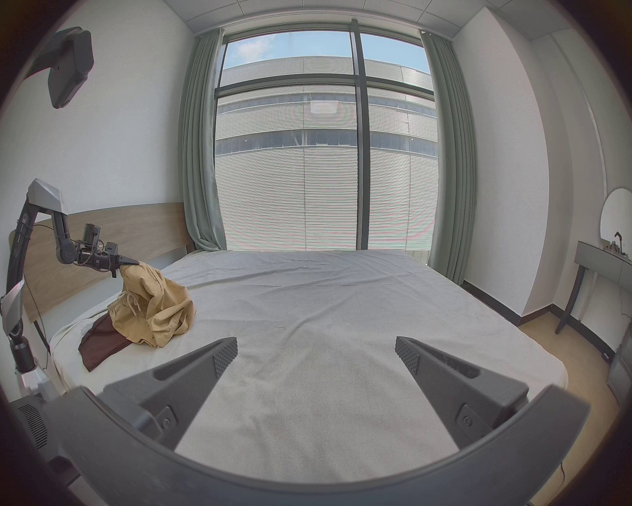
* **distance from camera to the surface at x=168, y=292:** 49.2 cm
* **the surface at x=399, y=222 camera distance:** 146.3 cm
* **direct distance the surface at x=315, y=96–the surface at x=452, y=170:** 143.7 cm
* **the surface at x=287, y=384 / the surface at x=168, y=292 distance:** 52.6 cm
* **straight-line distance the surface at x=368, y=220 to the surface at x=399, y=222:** 31.4 cm
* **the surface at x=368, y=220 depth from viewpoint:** 144.3 cm
